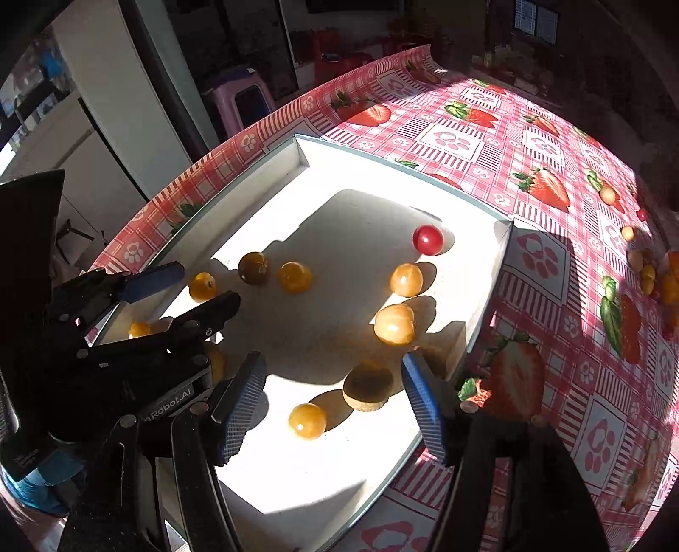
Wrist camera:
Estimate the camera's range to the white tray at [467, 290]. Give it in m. About 0.162 m.
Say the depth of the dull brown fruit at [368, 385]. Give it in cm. About 12.1 cm.
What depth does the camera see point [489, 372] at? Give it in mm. About 137 mm.
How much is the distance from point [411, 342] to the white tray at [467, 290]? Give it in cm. About 5.5 cm.
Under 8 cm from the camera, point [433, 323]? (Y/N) N.
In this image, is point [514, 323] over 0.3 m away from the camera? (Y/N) N.
